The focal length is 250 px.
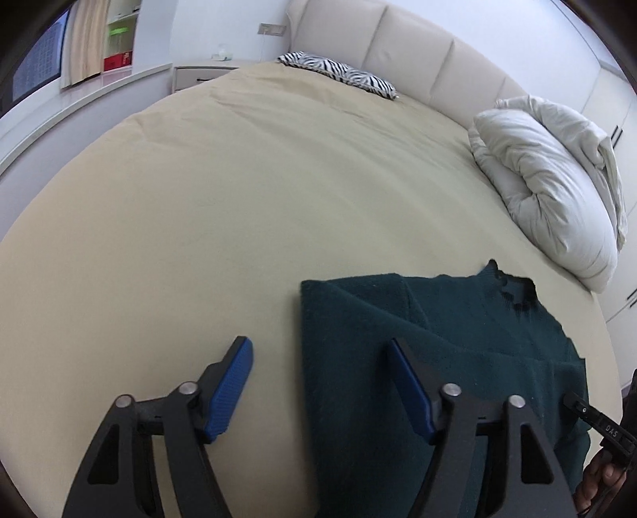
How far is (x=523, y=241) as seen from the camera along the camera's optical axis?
0.377 m

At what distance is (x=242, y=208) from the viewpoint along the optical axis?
0.179 m

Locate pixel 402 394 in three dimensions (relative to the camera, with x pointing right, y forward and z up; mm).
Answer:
(36, 92, -51)

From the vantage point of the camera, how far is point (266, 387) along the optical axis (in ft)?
0.365

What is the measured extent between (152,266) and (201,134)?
20.4 centimetres

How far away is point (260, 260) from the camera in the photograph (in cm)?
15.5

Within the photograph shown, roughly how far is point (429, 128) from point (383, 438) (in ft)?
3.044

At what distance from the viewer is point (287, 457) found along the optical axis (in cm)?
9.3

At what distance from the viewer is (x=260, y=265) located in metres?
0.153

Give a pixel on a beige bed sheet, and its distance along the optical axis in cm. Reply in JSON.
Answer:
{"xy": [199, 199], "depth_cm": 17.1}

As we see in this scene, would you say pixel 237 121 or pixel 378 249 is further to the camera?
pixel 237 121

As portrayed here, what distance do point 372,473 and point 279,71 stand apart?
0.990m

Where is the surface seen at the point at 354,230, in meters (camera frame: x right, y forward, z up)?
(0.030, 0.202, 0.038)

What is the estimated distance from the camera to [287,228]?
18.0 centimetres

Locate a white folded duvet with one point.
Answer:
[557,191]

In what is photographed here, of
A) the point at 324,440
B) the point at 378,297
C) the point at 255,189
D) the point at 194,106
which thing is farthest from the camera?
the point at 194,106

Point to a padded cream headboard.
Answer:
[418,48]

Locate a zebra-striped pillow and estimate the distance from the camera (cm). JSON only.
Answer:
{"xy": [339, 74], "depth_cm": 81.9}

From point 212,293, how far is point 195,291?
0.035 ft

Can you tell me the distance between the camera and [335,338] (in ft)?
0.414

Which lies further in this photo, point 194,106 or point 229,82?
point 229,82
